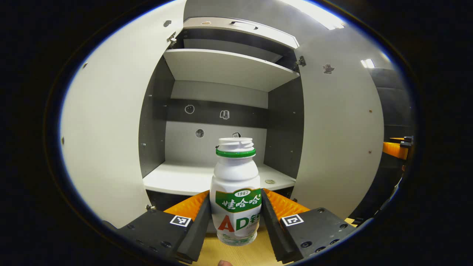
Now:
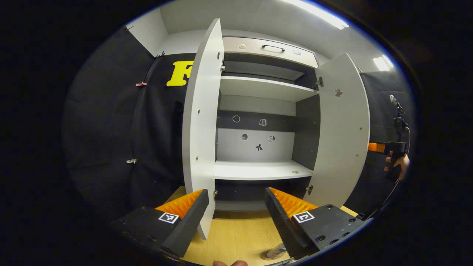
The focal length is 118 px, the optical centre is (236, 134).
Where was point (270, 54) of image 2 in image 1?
[240, 29]
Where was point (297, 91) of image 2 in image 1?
[271, 72]
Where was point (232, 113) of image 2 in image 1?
[185, 102]
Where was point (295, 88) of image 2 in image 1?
[269, 66]
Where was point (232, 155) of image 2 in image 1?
[182, 157]
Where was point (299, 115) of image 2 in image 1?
[272, 106]
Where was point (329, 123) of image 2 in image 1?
[319, 111]
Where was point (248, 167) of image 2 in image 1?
[201, 175]
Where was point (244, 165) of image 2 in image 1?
[196, 172]
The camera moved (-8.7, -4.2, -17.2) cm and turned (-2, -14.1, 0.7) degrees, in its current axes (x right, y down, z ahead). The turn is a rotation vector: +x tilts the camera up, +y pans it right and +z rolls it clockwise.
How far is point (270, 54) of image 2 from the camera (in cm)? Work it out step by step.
Same point in image 1: (240, 29)
Lens distortion: too large to triangulate
Depth ≈ 41.0 cm
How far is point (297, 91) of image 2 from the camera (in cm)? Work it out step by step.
Same point in image 1: (271, 72)
Lens distortion: too large to triangulate
Depth ≈ 50.4 cm
